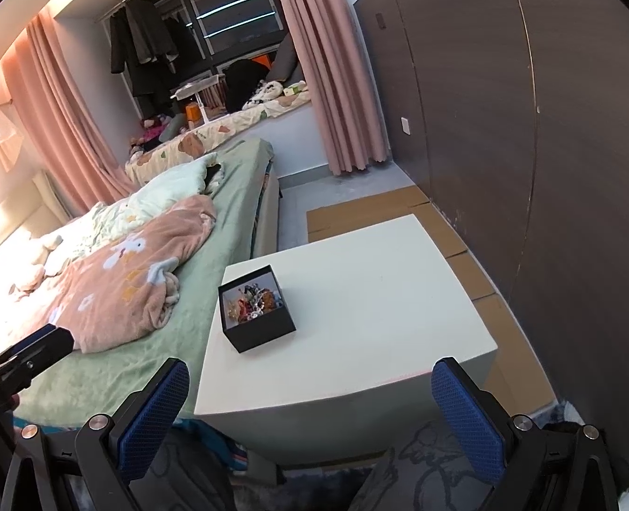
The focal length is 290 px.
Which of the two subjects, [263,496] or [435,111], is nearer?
[263,496]

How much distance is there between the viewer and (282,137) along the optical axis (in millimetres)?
1841

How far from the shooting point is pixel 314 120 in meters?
1.787

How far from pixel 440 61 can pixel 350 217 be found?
91.8cm

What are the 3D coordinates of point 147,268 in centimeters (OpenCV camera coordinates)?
(-39.9, 2.4, 61.0)

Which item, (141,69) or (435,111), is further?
(141,69)

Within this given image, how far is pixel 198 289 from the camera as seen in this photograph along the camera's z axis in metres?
0.607

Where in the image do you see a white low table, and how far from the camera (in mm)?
[365, 303], 446 mm

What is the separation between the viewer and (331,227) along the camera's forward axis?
1485mm

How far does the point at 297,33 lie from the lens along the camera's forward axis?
51.12 inches

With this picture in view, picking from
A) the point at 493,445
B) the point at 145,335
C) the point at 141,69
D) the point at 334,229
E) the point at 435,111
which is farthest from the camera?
the point at 141,69

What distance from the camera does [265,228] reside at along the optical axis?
1.159 metres

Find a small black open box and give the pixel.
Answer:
(255, 308)

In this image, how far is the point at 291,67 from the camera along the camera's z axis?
172.6 cm

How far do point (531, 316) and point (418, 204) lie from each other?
889 millimetres

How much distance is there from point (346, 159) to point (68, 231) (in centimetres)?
178.9

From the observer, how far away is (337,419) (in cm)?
37.7

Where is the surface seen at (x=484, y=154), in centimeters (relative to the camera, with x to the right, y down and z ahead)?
(53.2, -32.5, 75.3)

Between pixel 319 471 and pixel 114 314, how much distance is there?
0.624 m
